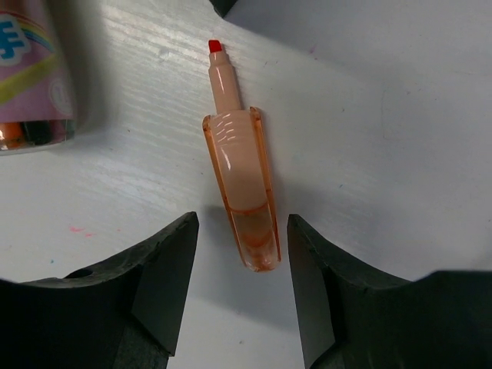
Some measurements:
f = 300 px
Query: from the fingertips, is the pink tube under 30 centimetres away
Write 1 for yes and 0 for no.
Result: 1
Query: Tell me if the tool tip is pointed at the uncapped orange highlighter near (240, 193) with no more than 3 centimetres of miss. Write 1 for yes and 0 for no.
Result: 1
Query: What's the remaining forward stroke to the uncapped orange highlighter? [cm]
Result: 0.6 centimetres more.
